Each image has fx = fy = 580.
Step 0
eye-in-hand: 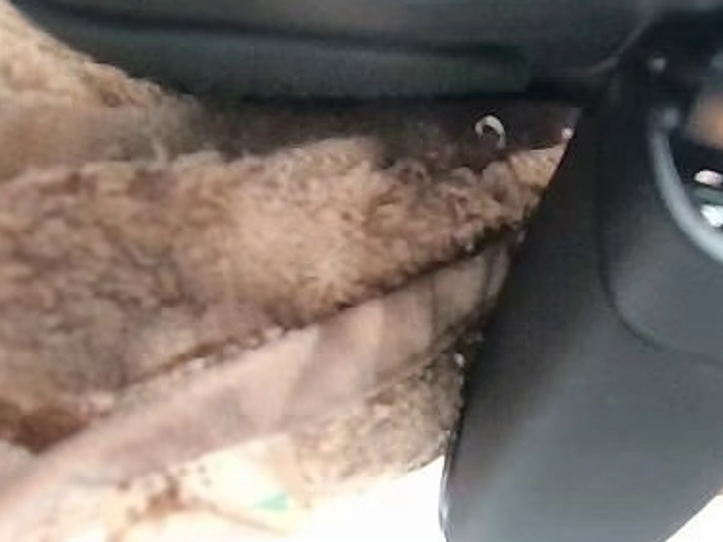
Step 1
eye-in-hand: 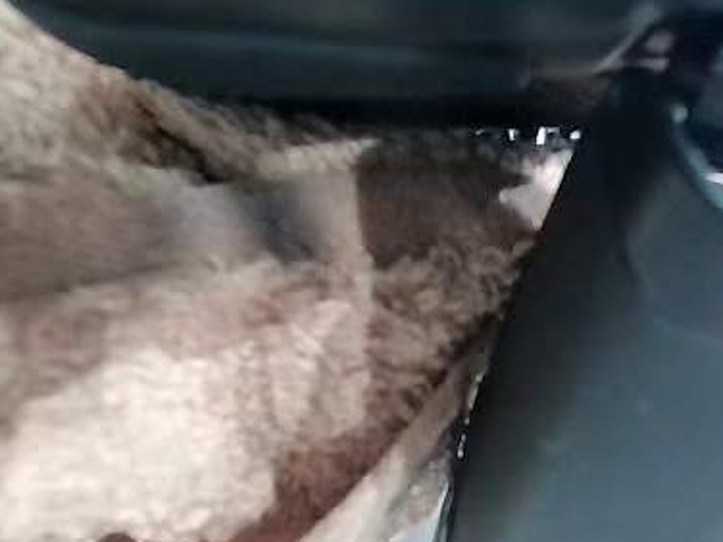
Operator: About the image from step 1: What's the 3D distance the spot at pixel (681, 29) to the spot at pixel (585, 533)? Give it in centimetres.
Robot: I'd say 6.2 cm.
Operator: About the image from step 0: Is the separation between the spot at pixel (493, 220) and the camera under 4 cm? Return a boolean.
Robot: False
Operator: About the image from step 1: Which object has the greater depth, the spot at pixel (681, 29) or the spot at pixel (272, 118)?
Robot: Farther: the spot at pixel (272, 118)
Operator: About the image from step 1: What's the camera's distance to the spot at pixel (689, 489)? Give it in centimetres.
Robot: 6.6 cm, roughly.
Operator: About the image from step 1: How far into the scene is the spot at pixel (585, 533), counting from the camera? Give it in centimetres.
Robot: That's 7.4 cm.
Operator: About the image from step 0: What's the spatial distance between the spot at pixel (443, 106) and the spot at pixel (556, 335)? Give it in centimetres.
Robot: About 3.5 cm apart.
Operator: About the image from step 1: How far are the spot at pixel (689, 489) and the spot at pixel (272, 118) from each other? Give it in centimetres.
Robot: ~7.0 cm
